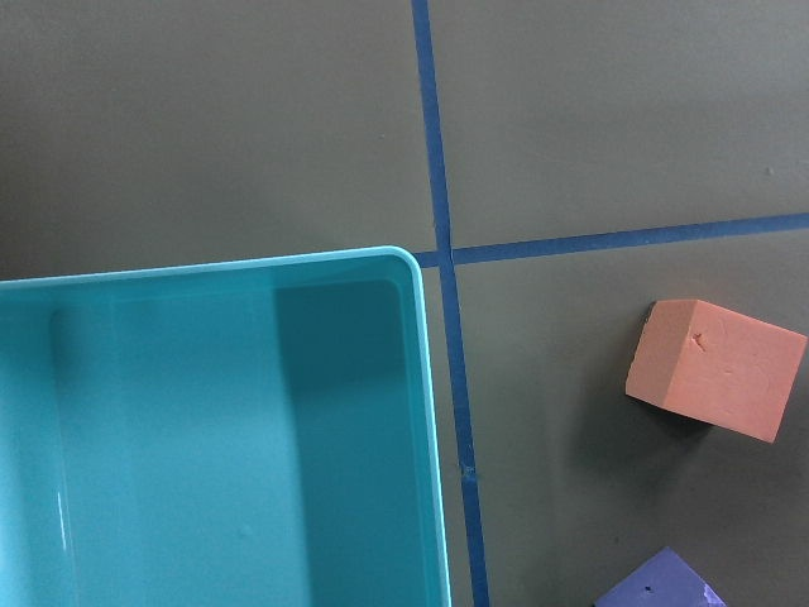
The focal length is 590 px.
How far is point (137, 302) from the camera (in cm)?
36.5
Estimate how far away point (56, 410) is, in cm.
36.3
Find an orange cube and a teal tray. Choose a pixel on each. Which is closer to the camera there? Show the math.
Orange cube: pixel (714, 367), depth ~ 31.1 cm
Teal tray: pixel (191, 431), depth ~ 36.5 cm
Depths: 31.1 < 36.5
Closer: orange cube
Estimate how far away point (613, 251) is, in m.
0.37
